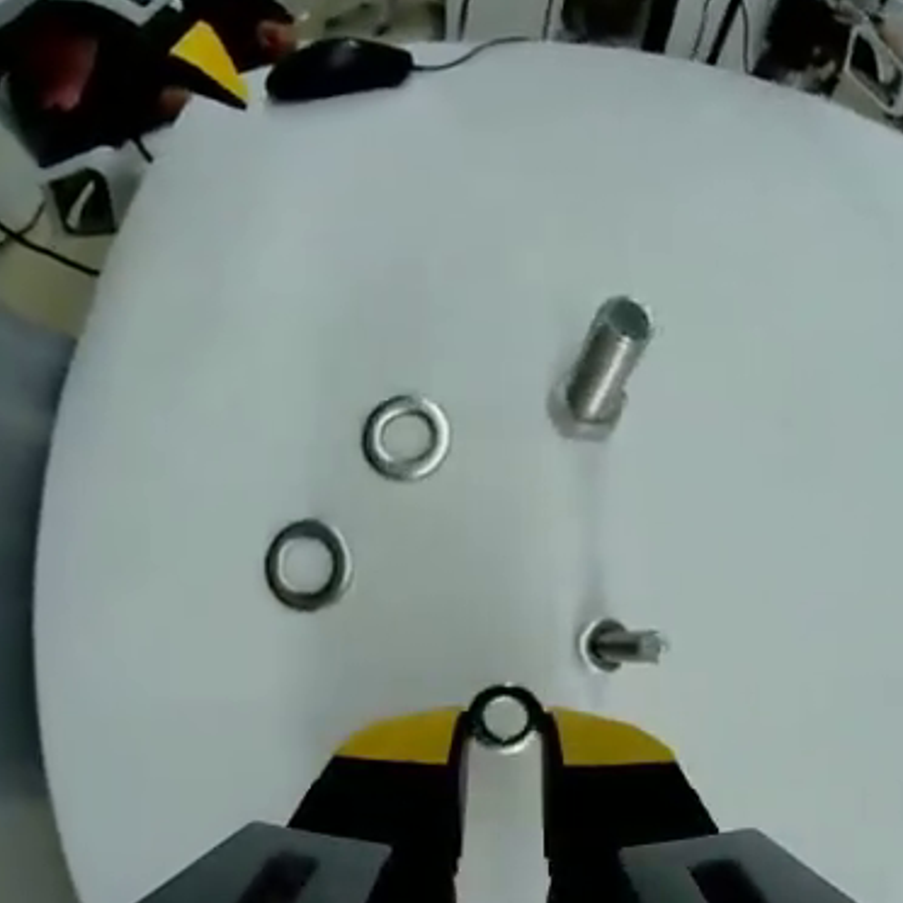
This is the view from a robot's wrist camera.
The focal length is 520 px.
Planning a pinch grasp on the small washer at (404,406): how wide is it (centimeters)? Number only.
3.3
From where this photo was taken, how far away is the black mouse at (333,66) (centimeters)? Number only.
25.6
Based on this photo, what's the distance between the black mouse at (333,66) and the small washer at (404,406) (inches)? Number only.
10.7
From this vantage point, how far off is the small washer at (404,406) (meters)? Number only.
0.206
